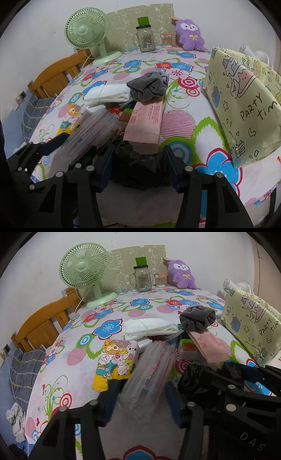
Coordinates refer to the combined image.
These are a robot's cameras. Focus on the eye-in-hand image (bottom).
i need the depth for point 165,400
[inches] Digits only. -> 4.9
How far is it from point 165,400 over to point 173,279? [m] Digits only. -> 0.603
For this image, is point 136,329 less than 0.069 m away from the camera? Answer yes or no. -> No.
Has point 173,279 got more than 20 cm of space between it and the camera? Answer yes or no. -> Yes.
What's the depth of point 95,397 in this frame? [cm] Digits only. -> 13.8
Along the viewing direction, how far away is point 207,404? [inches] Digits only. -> 3.8
